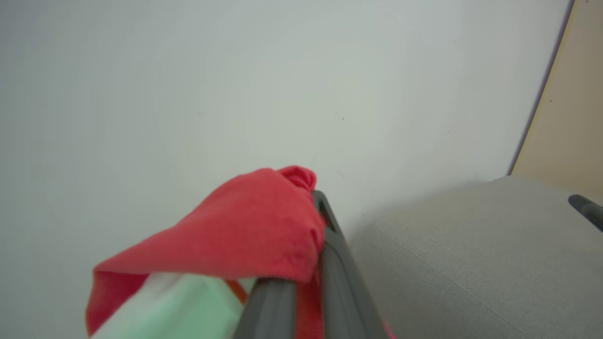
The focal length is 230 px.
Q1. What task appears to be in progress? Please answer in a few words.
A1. Picking up or moving a cloth.

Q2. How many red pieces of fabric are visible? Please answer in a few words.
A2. One red piece.

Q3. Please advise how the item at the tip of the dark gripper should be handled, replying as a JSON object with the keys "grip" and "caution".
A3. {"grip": "Pinch a fold of the soft fabric firmly between the jaws", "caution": "Move slowly so that the loose fabric does not slip or snag"}

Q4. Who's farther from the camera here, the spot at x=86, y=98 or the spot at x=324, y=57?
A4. the spot at x=324, y=57

